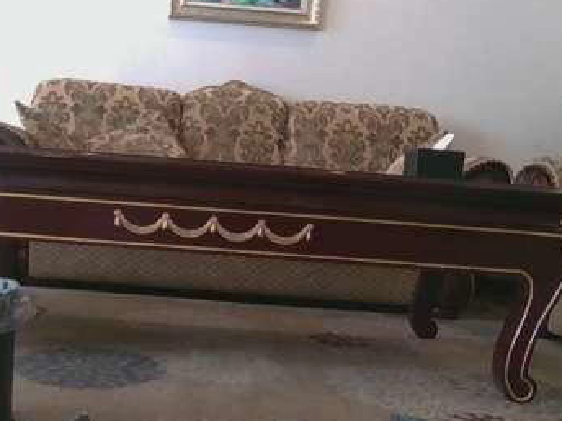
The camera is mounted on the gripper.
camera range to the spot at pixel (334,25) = 3.57 m
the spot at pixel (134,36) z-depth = 3.46 m
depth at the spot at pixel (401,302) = 2.67 m
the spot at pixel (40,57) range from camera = 3.42 m
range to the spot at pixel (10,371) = 1.00 m
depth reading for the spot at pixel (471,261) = 1.49 m
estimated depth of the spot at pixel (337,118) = 3.28 m
